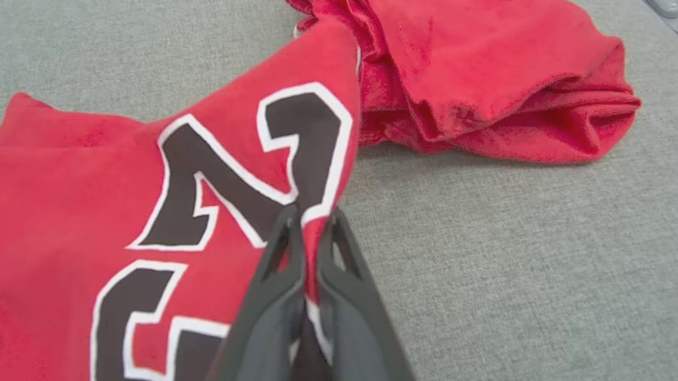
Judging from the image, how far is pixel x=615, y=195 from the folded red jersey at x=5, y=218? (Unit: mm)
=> About 262 millimetres
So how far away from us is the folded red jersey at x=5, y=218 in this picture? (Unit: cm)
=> About 15.0 centimetres
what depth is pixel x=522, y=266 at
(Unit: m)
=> About 0.183 metres
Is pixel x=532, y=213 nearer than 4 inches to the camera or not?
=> No
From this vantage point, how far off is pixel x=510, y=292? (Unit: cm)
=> About 17.7 centimetres
